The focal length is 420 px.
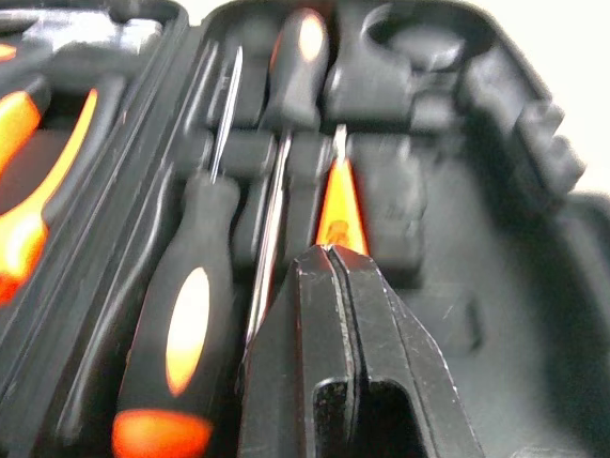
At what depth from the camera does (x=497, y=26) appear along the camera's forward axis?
19.2cm

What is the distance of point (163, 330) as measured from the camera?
96 millimetres

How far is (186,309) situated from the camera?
99 millimetres

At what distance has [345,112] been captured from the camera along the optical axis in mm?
164

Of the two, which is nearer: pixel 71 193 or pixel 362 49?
pixel 71 193

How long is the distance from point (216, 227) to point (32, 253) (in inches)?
1.99

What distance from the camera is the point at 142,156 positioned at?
0.134 m

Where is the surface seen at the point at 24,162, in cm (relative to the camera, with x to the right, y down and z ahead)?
(-9.8, -2.3, 14.4)

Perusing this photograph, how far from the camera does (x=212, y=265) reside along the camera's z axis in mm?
109

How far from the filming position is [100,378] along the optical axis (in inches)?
3.67

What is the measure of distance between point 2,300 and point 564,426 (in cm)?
14.5

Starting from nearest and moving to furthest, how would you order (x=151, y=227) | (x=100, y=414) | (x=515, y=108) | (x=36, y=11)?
(x=100, y=414), (x=151, y=227), (x=515, y=108), (x=36, y=11)

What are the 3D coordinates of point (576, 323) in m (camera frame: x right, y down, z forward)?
(0.071, 0.025, 0.111)

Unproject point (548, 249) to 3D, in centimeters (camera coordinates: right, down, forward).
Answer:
(7.1, 0.6, 12.5)

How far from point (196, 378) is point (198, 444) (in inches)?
0.52

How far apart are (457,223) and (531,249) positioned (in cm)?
2.4

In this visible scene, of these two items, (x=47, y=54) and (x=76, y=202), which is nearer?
(x=76, y=202)

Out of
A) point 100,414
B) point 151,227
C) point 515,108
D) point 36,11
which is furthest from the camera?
point 36,11

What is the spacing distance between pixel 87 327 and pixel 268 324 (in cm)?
5.2

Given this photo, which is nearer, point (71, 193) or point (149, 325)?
point (149, 325)

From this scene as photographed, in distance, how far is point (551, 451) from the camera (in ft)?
0.323

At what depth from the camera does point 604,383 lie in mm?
99

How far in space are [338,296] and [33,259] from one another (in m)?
0.090
